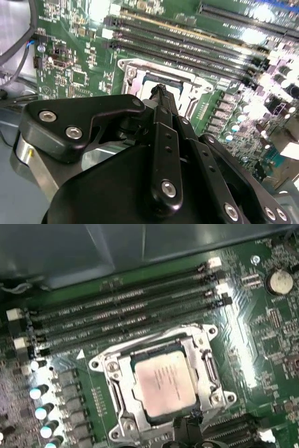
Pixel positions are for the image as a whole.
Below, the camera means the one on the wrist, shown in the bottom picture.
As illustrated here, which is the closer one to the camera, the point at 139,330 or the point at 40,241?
the point at 40,241

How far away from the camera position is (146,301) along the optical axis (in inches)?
8.15

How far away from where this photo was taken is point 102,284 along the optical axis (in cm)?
20.9

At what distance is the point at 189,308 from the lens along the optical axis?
0.208 m

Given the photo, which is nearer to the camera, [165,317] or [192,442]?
[192,442]

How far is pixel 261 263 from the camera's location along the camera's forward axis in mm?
212

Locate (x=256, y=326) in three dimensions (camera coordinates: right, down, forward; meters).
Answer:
(0.088, -0.008, 0.212)

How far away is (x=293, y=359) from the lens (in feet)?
0.673

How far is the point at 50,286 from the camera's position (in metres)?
0.202

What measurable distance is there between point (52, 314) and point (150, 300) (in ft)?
0.246

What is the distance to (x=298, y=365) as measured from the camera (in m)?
0.200

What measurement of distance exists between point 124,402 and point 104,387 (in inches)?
0.77

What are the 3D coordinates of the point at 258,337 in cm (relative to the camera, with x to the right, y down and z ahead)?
(9.0, 0.1, 21.2)

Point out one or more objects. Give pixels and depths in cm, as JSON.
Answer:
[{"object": "cpu", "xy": [164, 384], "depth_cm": 20.1}, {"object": "green motherboard", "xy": [278, 341], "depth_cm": 21.2}]

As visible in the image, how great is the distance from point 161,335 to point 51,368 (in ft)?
0.283

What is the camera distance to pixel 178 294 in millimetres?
207

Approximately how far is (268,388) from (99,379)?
13.7 centimetres

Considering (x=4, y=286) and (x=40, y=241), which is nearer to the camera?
(x=40, y=241)
